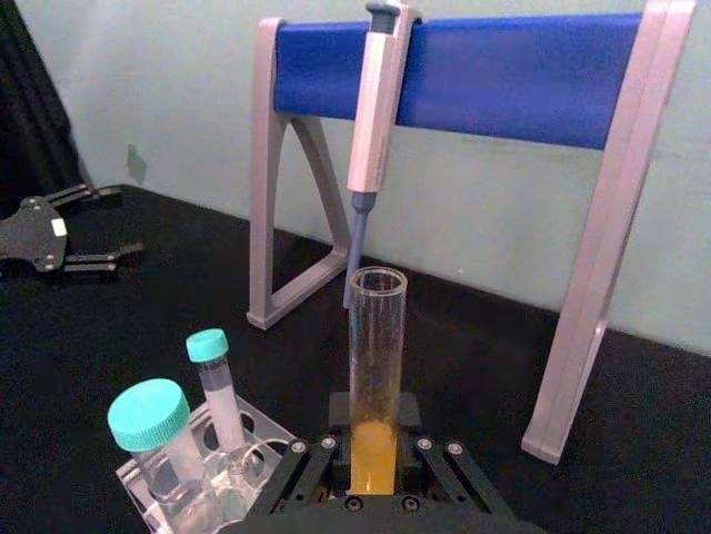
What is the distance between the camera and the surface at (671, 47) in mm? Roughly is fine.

208

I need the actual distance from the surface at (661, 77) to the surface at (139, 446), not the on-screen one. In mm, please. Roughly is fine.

302

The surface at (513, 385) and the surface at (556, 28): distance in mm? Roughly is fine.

262

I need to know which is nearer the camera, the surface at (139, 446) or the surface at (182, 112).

surface at (139, 446)

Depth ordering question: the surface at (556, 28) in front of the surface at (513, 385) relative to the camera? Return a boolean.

True

